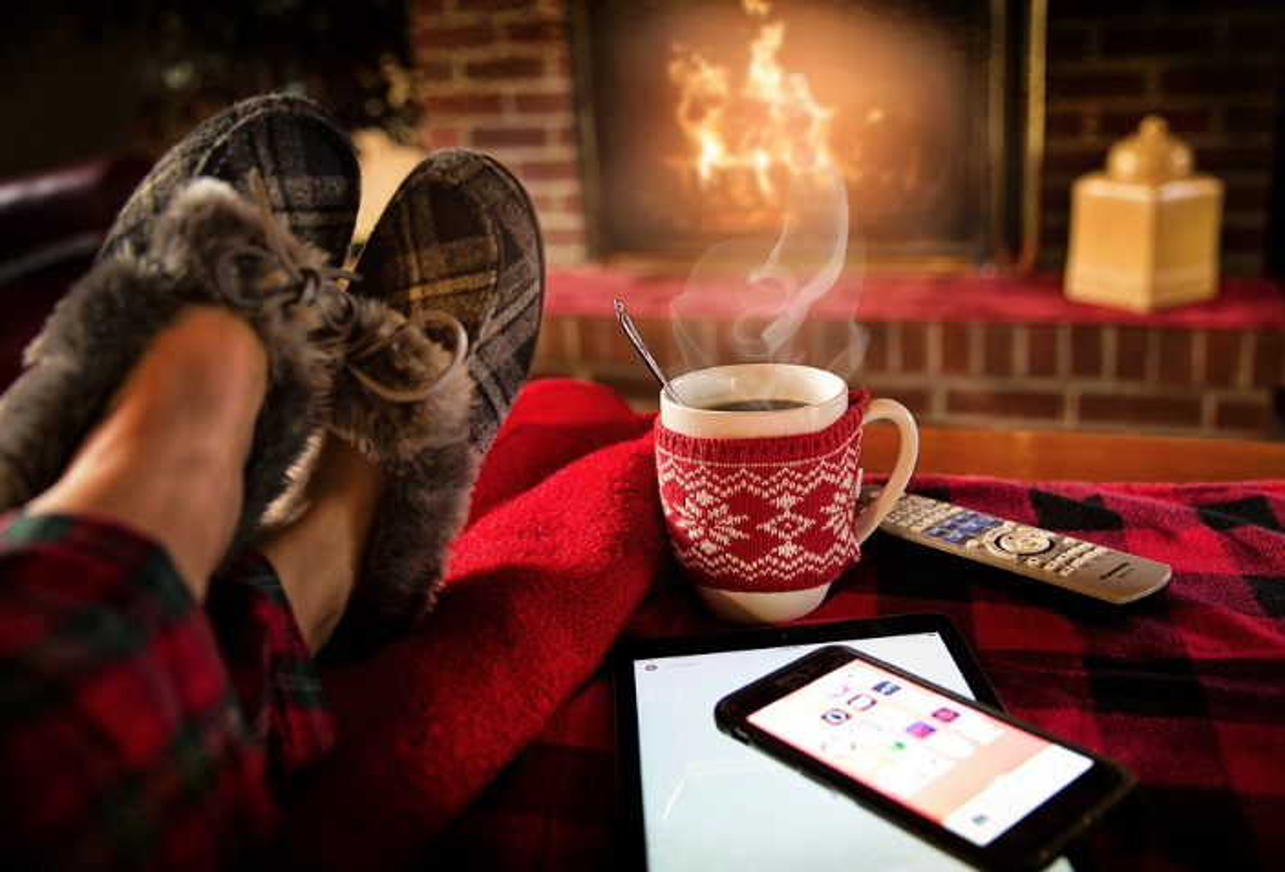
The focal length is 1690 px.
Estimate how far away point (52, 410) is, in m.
0.595
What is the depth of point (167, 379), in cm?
60.2
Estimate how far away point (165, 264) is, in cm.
61.9
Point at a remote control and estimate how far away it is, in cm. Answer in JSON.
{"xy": [1022, 549], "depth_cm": 75.6}
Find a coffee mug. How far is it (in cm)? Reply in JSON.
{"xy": [770, 483], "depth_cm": 69.9}
